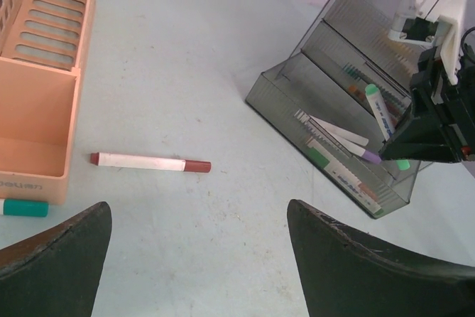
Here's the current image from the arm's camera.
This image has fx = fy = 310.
**Question:** Left/right offset of the green-ended marker at (372, 92) with respect to the end effector?
[A] right by 20 centimetres
[B] left by 20 centimetres
**Answer:** [A] right by 20 centimetres

**Question:** By how much, and which way, is the red marker at (103, 159) off to the side of the gripper?
[A] right by 9 centimetres
[B] left by 9 centimetres
**Answer:** [B] left by 9 centimetres

**Question:** With 10 centimetres more along my pointing direction, would I still be short of the green-ended marker at (372, 92)?
[A] No
[B] Yes
**Answer:** [B] Yes

**Question:** Question for the scene: gripper goes 5 centimetres ahead in its facing direction — is the red marker at (103, 159) still beyond it?
[A] No
[B] Yes
**Answer:** [B] Yes

